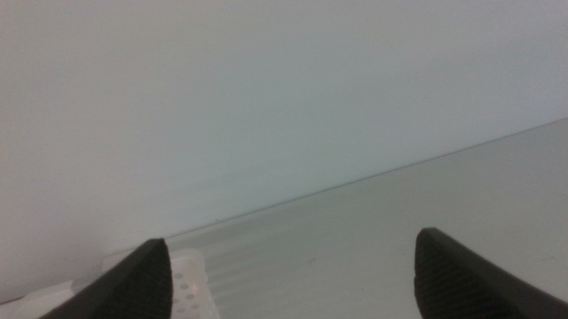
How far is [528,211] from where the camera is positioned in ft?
1.683

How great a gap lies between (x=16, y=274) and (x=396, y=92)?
60.5 centimetres

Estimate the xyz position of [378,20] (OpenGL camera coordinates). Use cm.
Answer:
(10.6, 16.6, -47.5)

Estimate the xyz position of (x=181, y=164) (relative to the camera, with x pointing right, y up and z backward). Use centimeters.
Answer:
(-14.2, -0.4, -53.5)

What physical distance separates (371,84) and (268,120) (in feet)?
0.465

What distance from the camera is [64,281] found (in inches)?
24.39

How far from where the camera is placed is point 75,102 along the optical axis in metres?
0.458

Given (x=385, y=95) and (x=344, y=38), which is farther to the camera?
(x=385, y=95)

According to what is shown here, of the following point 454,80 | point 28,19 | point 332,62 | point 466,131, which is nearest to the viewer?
point 28,19

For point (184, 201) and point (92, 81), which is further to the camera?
point (184, 201)

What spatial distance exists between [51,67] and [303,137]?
1.006ft

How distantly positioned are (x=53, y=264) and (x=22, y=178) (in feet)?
0.533

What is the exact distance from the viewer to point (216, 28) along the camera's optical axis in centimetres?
44.1

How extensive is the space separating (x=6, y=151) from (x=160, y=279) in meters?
0.477

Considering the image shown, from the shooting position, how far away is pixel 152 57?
0.445 m

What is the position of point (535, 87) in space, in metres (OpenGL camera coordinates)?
(0.354, 0.107, -0.578)

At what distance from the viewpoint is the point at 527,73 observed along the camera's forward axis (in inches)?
22.10

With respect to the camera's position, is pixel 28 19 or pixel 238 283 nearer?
pixel 28 19

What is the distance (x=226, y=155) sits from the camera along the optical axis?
543mm

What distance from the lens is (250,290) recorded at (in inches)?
20.07

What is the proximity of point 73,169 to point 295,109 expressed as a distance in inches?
11.43

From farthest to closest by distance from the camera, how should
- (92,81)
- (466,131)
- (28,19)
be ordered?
(466,131)
(92,81)
(28,19)

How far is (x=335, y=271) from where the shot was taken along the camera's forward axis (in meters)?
0.504
